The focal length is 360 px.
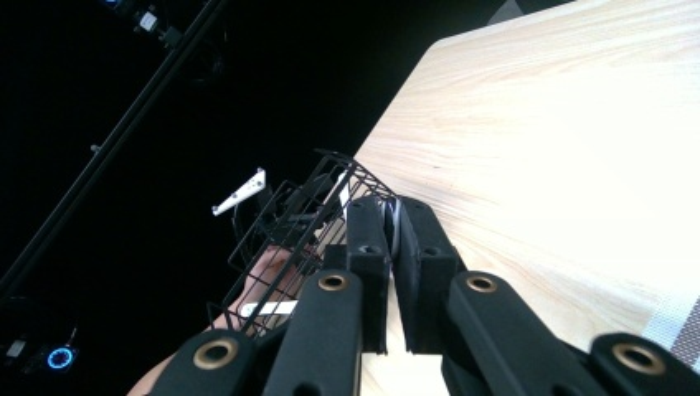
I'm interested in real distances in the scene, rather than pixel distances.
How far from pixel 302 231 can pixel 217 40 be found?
81.1cm

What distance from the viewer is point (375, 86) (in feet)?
4.185

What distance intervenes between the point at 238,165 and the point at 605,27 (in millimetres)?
994

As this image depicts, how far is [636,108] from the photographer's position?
11.86 inches

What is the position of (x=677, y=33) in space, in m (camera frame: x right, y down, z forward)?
(0.286, -0.144, 0.311)

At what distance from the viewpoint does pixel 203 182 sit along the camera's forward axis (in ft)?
3.647

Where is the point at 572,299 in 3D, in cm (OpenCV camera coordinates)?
(16.2, 7.3, 25.8)

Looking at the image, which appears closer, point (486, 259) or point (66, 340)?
point (486, 259)

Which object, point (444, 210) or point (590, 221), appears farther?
point (444, 210)

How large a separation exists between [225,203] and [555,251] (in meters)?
0.364

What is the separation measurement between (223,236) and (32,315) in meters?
0.553

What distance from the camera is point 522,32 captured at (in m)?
0.480

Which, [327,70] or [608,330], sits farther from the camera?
[327,70]

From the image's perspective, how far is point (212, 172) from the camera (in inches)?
43.88

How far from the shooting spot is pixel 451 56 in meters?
0.590

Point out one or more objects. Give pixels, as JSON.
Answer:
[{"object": "white handle", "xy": [397, 216]}]

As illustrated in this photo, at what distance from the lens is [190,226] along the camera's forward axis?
1137 mm

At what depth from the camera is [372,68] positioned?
1253 millimetres
